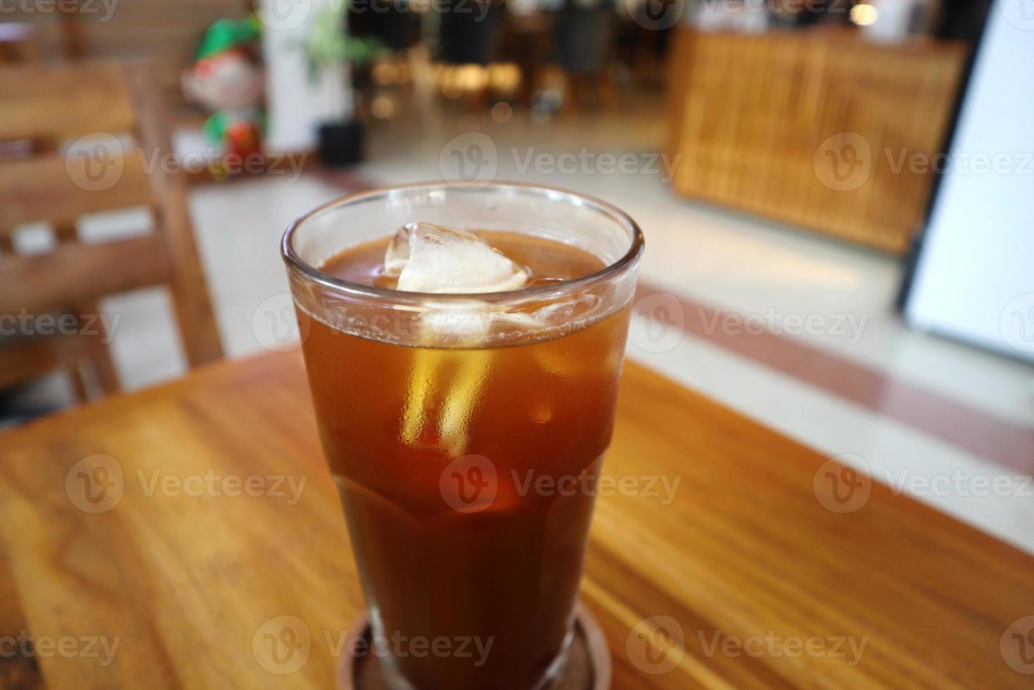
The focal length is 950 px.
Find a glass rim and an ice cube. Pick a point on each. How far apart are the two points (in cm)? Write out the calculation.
Glass rim: at (460, 296), depth ~ 21.1 cm
Ice cube: at (449, 262), depth ~ 23.3 cm
Difference across the image ~ 1.0 cm
Depth difference = 23.3 - 21.1 = 2.2 cm
Straight-line distance = sqrt(difference across the image**2 + depth difference**2) = sqrt(1.0**2 + 2.2**2) = 2.4 cm
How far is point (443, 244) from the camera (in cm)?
23.5
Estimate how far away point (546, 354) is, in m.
0.23
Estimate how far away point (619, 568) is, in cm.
31.1
